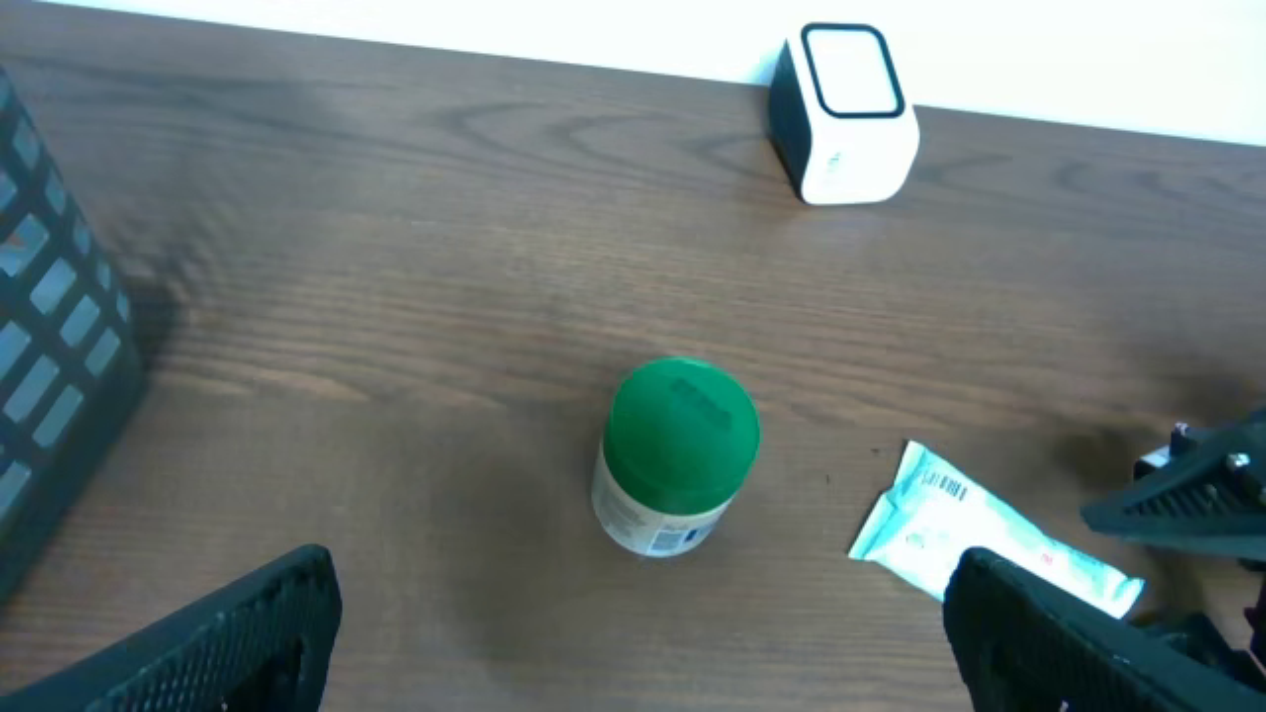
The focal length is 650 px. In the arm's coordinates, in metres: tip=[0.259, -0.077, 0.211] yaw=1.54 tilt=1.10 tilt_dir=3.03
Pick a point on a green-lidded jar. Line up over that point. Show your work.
Green-lidded jar: pixel (675, 455)
Spot straight below the gripper: below the image
Gap right in the image ~ 0.038 m
Gap up in the image ~ 0.095 m
Image right, in the arm's axes = (cos(yaw), sin(yaw)) = (cos(1.54), sin(1.54)) = (0.031, 1.000)
Image up, in the arm's axes = (-sin(yaw), cos(yaw)) = (-1.000, 0.031)
Move = gap right * image right + gap up * image up = 0.038 * (0.031, 1.000) + 0.095 * (-1.000, 0.031) = (-0.094, 0.041) m
Target = tip + move = (0.259, -0.077) + (-0.094, 0.041) = (0.165, -0.036) m
Distance to move = sqrt((-0.094)**2 + 0.041**2) = 0.103 m
Lined up before the move (within 0.02 m)? 0.103 >= 0.02, so no
